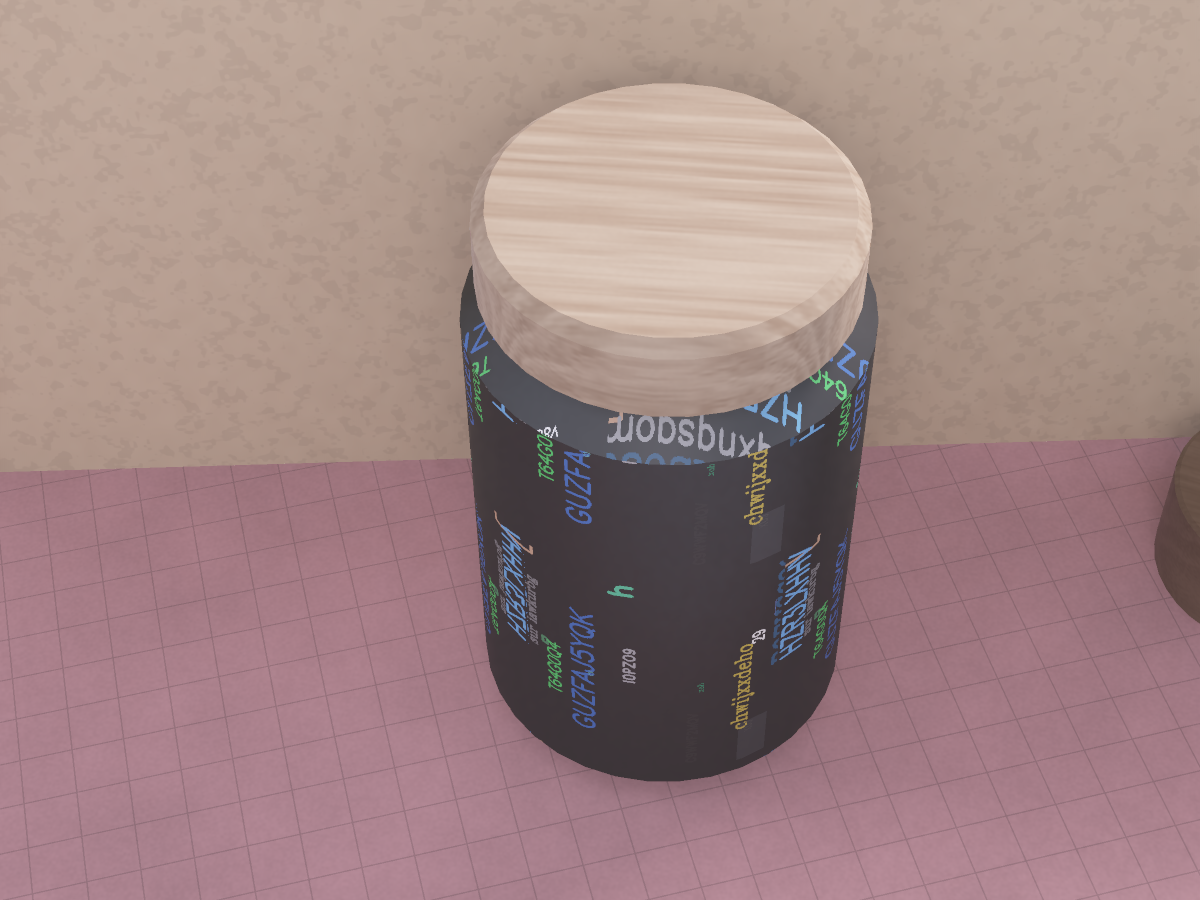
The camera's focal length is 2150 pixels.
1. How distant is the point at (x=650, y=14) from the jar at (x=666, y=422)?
73 millimeters
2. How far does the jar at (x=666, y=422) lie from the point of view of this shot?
289 millimeters
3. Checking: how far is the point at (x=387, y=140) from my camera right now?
344 millimeters
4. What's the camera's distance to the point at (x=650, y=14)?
327 millimeters
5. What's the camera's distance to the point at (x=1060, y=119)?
345 millimeters
